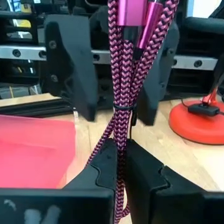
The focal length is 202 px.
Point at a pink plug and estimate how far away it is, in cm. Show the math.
Pixel: (134, 22)
Edges: (117, 13), (145, 13)
Size in pixels = 145 - 117 = 28 px
True size ~ 1.1 cm
Depth = focal length * true size / size in pixels = 202 * 1.1 / 28 = 7.9 cm
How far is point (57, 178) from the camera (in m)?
0.335
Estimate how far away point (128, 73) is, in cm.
8.5
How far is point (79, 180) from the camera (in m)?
0.063
